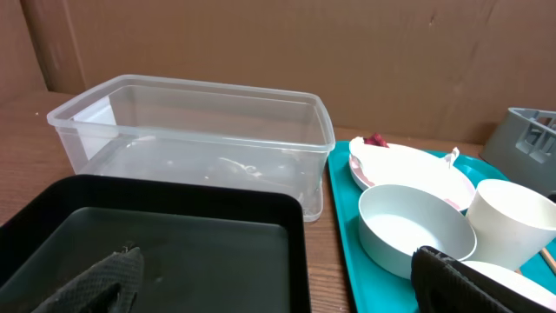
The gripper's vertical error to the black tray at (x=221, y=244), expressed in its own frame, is 14.6 cm down.
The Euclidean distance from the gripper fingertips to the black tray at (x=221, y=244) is 22.6 cm.
